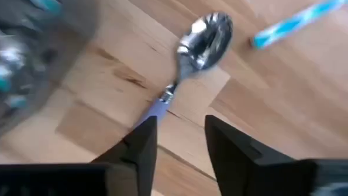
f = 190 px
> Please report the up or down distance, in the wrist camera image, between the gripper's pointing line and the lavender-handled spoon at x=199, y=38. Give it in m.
up 0.041 metres
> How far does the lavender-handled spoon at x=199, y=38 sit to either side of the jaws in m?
right 0.018 metres
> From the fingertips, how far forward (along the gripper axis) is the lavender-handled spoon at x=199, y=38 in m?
0.068 metres
